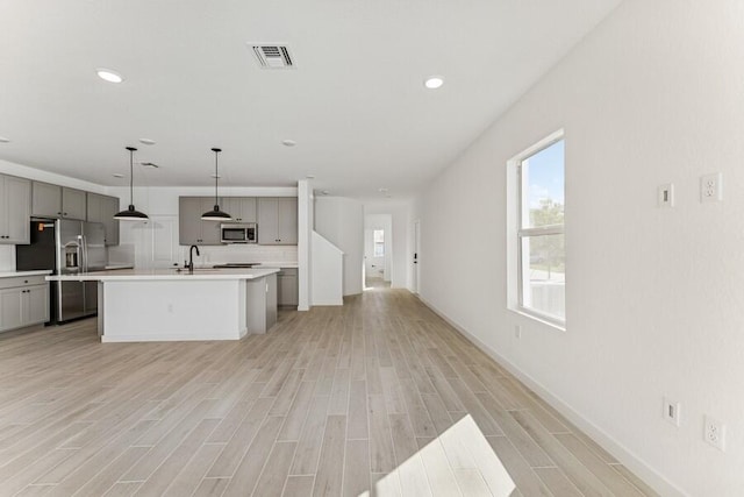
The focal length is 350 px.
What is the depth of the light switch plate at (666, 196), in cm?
172.9
